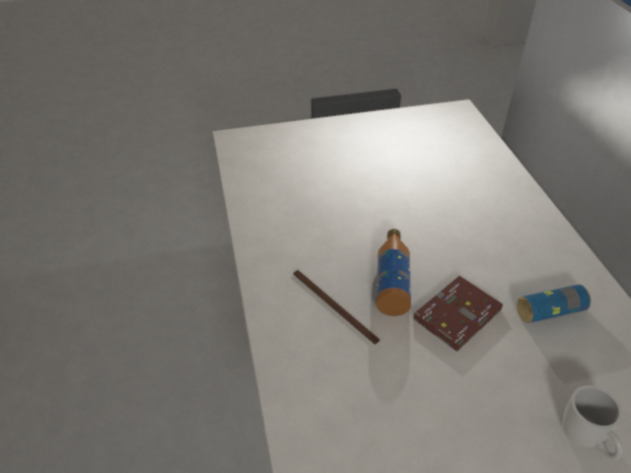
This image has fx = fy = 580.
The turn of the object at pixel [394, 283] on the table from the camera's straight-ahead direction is 6°.
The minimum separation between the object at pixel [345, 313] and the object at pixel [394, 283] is 0.044 metres.
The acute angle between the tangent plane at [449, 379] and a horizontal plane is 0°.
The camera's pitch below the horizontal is 43°.
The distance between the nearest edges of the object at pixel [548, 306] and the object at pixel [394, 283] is 0.209 metres.
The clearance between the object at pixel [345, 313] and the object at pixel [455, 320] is 0.087 metres.
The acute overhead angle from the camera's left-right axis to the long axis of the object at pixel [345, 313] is 49°.
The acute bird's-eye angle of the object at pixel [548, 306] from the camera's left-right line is 15°.
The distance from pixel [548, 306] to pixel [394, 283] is 0.296 metres.
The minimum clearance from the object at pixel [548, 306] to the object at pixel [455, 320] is 0.026 metres.
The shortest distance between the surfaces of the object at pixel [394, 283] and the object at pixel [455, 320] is 0.011 metres.
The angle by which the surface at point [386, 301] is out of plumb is 0°.
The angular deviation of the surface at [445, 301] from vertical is 90°.
